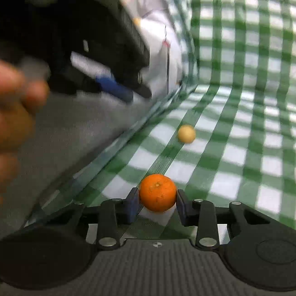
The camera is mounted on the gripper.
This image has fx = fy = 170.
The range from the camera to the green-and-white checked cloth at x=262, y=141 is 9 inches.
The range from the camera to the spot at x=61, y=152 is 7 inches.
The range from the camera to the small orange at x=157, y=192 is 5 inches.
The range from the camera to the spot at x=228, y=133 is 10 inches.
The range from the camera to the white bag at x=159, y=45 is 12 inches.
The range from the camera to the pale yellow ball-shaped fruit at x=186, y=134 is 10 inches.
